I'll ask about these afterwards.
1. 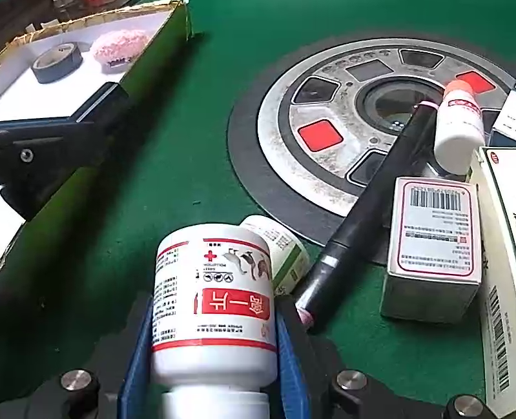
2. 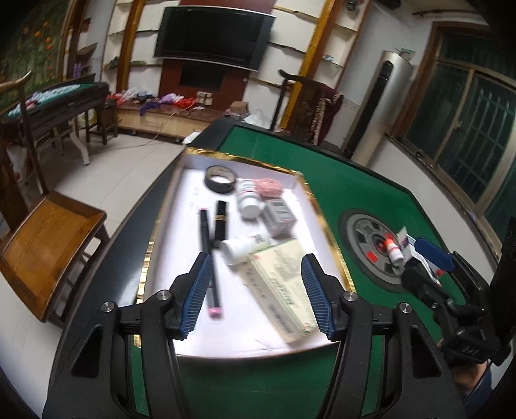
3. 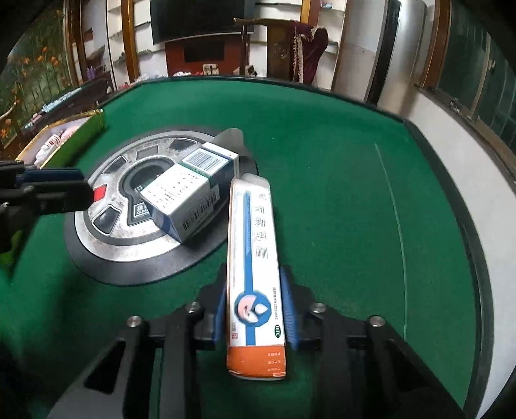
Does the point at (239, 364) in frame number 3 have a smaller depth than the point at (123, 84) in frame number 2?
yes
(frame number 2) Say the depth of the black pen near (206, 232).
23.9 cm
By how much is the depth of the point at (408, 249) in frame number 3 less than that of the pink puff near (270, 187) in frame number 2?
18.9 cm
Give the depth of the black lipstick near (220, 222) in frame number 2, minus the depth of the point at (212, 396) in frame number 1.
16.6 cm
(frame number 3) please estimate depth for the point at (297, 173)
19.9 cm
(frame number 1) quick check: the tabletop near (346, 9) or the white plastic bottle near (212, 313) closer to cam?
the white plastic bottle
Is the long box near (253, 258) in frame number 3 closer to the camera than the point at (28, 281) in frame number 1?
yes
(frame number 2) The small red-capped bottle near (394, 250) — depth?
32.3 cm
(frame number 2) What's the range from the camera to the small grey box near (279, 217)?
27.6 cm
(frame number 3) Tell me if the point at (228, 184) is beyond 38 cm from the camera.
no
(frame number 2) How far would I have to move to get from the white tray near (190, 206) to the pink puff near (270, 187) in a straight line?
13.5 cm
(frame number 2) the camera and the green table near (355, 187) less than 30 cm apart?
no
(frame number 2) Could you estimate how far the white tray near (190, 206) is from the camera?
28.2 cm
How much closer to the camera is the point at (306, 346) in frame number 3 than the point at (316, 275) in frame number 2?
2.8 cm
